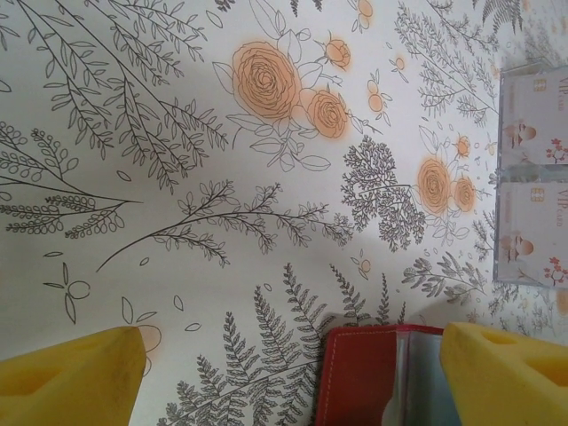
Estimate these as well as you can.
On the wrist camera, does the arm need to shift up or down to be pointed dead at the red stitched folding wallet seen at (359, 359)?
Down from the camera's view.
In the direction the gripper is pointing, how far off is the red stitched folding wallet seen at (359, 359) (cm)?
6.5cm.
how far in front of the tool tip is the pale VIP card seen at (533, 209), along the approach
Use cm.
19.4cm ahead.
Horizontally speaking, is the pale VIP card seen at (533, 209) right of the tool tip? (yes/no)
Yes
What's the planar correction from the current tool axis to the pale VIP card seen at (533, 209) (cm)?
Shift 20.7cm to the right and 5.1cm down.
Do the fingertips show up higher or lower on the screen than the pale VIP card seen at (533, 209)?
In the frame, the fingertips appear lower than the pale VIP card seen at (533, 209).
